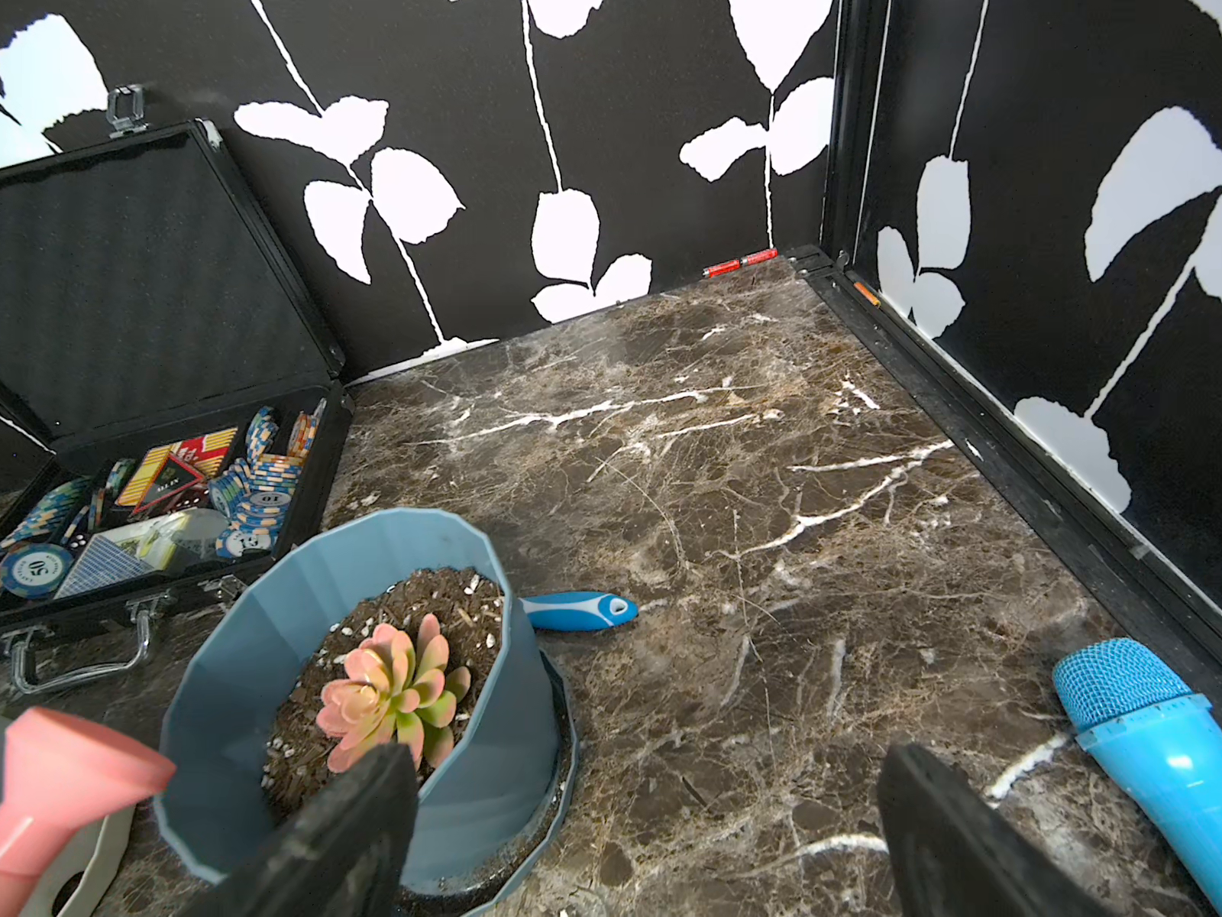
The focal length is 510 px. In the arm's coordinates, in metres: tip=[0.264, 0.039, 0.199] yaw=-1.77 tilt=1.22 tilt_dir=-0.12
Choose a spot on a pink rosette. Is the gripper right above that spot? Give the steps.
Pink rosette: at (389, 691)
Going straight down, the gripper lands at: (724, 894)
Gap right in the image ≈ -0.124 m
Gap up in the image ≈ 0.054 m
Image right, in the arm's axes = (cos(yaw), sin(yaw)) = (cos(-1.77), sin(-1.77)) = (-0.198, -0.980)
Image up, in the arm's axes = (-sin(yaw), cos(yaw)) = (0.980, -0.198)
Move = gap right × image right + gap up × image up = -0.124 × (-0.198, -0.980) + 0.054 × (0.980, -0.198) = (0.077, 0.111) m
Goal = tip + move = (0.264, 0.039) + (0.077, 0.111) = (0.341, 0.150) m
Distance to move = √(0.077² + 0.111²) = 0.135 m
Lined up (within 0.02 m)? 0.135 ≥ 0.02, so no
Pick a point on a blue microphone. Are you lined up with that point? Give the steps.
Blue microphone: at (1168, 755)
Going straight down, the gripper lands at: (724, 894)
Gap right in the image ≈ 0.183 m
Gap up in the image ≈ 0.036 m
Image right, in the arm's axes = (cos(yaw), sin(yaw)) = (cos(-1.77), sin(-1.77)) = (-0.198, -0.980)
Image up, in the arm's axes = (-sin(yaw), cos(yaw)) = (0.980, -0.198)
Move = gap right × image right + gap up × image up = 0.183 × (-0.198, -0.980) + 0.036 × (0.980, -0.198) = (-0.001, -0.186) m
Goal = tip + move = (0.264, 0.039) + (-0.001, -0.186) = (0.263, -0.147) m
Distance to move = √((-0.001)² + (-0.186)²) = 0.186 m
Lined up (within 0.02 m)? 0.186 ≥ 0.02, so no
